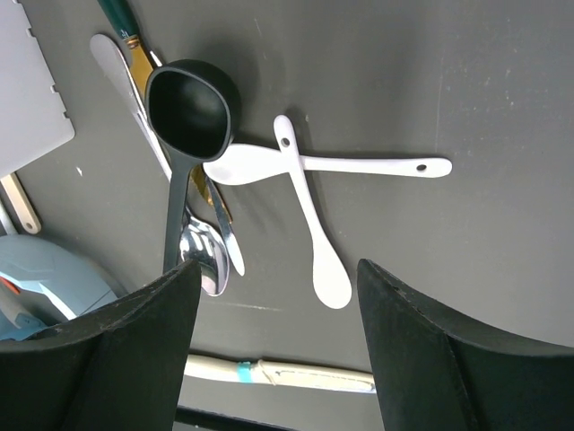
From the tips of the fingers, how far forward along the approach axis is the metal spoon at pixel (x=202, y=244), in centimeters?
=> About 5.8 centimeters along the axis.
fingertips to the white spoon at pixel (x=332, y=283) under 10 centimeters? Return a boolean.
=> True
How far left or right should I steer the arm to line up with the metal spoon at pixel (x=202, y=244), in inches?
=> 2.1 inches left, roughly.
